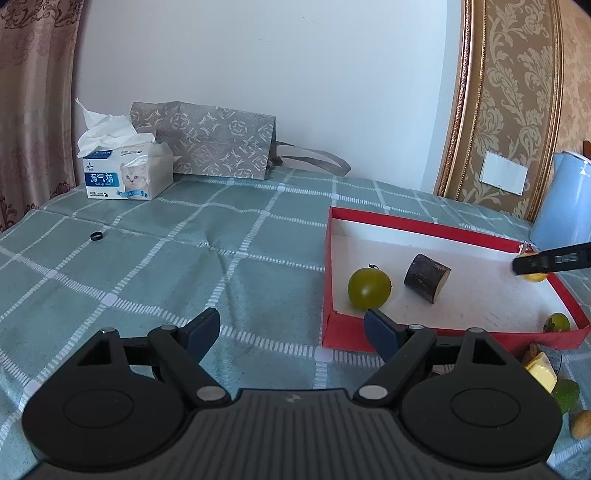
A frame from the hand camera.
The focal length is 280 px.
the round green fruit at (369, 288) camera range: 205 mm.
further back: the tissue box at (126, 173) or the surface at (88, 310): The tissue box at (126, 173).
depth at the green checked tabletop at (166, 258): 252 mm.
the grey paper bag at (218, 141) depth value: 453 mm.
estimated depth of the surface at (424, 77): 597 mm.
the surface at (296, 8) distance to camera: 547 mm.
the surface at (338, 54) depth (from camera): 604 mm.
depth of the surface at (348, 298): 227 mm.
